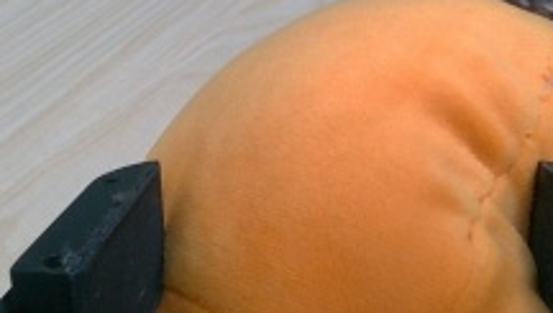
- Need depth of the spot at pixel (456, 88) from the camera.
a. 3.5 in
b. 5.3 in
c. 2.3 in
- a
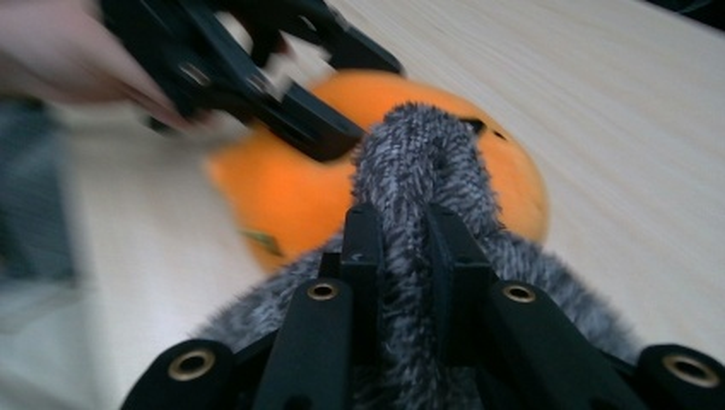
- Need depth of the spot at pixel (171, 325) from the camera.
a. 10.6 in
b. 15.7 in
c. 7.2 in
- c
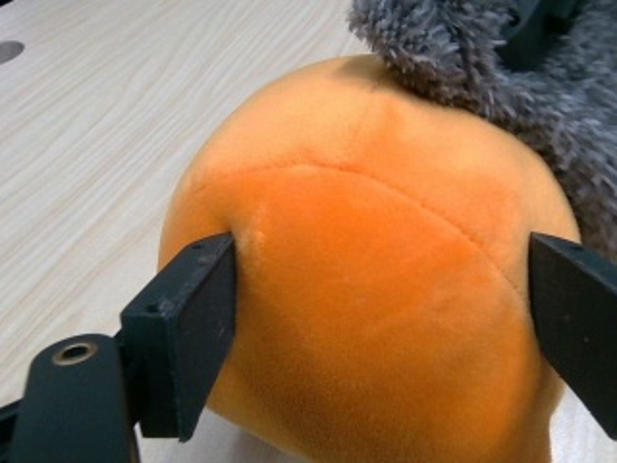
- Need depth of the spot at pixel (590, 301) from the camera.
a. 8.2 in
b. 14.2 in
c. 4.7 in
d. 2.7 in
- d
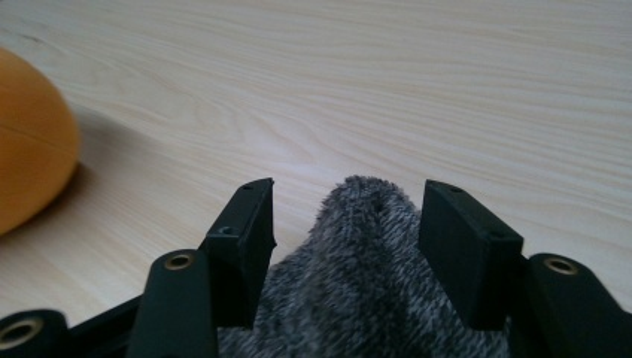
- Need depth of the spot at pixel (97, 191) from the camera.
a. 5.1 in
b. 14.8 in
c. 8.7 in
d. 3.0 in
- c
